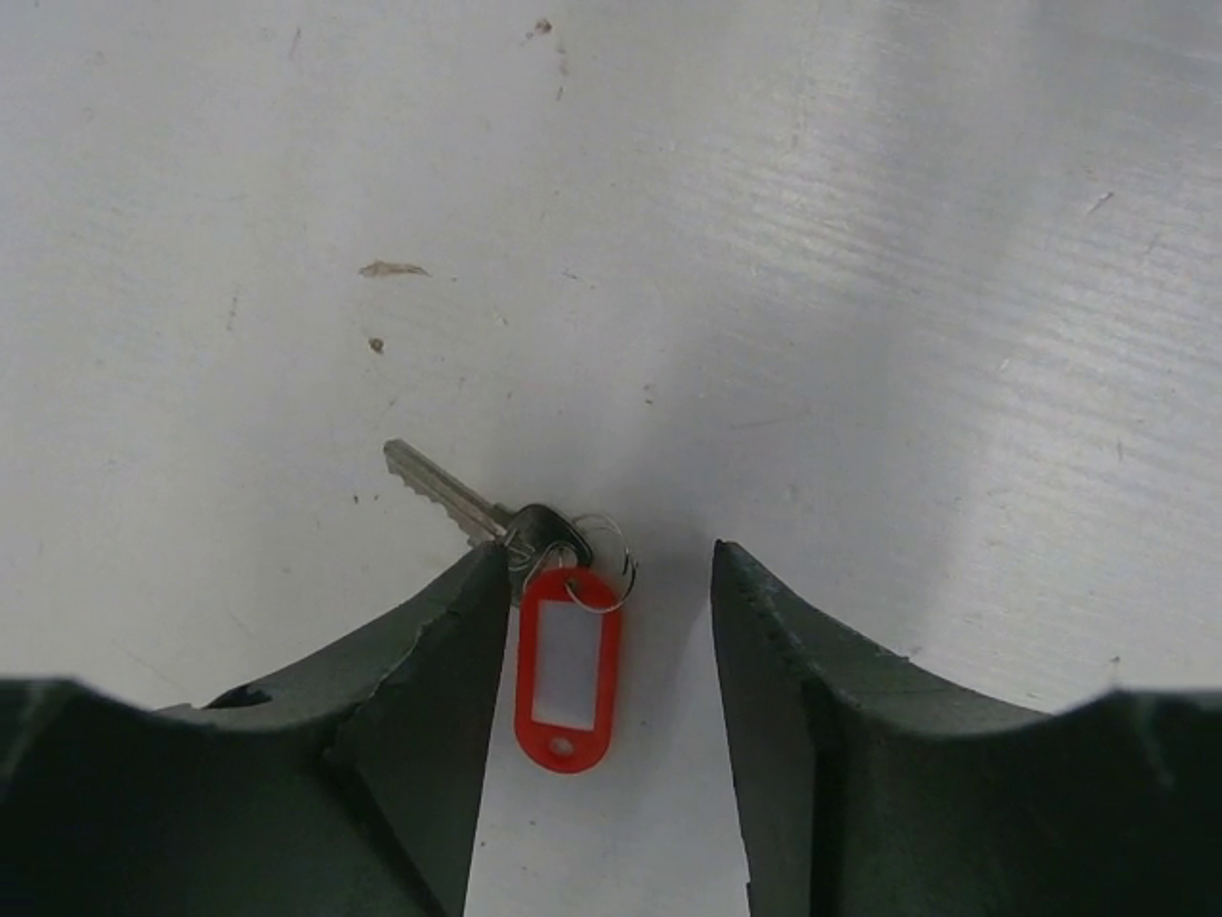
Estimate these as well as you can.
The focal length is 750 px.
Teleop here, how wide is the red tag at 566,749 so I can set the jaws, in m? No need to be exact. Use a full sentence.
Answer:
To grasp the red tag at 566,749, the gripper must open about 0.02 m.
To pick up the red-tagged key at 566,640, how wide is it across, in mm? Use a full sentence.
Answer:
In reality, the red-tagged key at 566,640 is 22 mm wide.
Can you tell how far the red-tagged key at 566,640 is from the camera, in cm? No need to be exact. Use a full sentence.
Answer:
The red-tagged key at 566,640 lies at roughly 16 cm from the camera.
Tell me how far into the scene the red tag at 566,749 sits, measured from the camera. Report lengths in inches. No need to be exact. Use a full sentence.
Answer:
In this image, the depth of the red tag at 566,749 is roughly 7 in.
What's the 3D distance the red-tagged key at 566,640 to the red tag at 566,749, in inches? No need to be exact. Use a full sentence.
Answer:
The red-tagged key at 566,640 and the red tag at 566,749 are 1 in apart.
